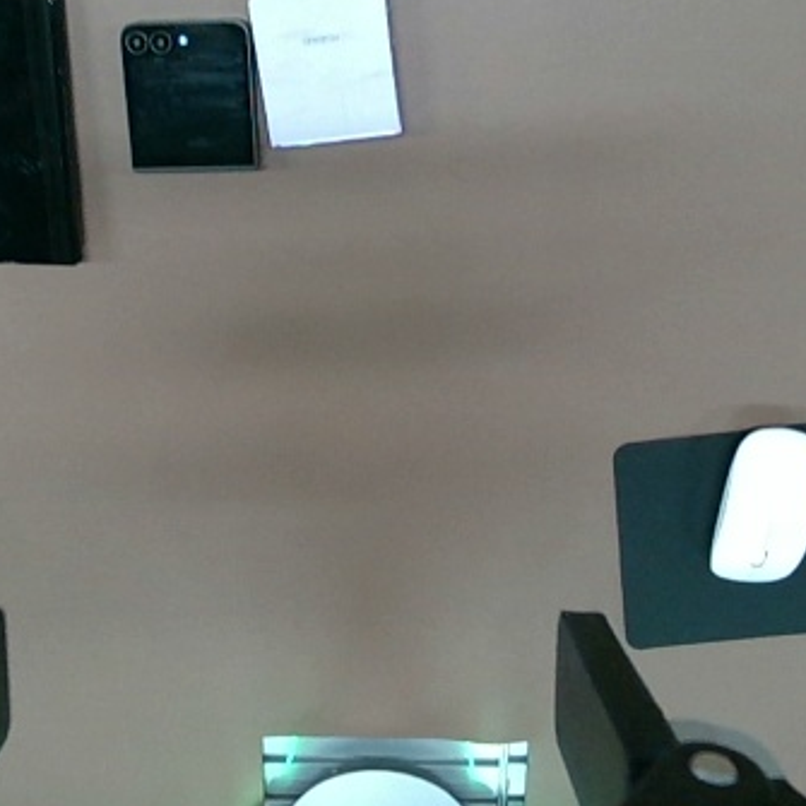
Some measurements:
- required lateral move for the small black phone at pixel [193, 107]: left
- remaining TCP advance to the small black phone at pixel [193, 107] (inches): 14.5
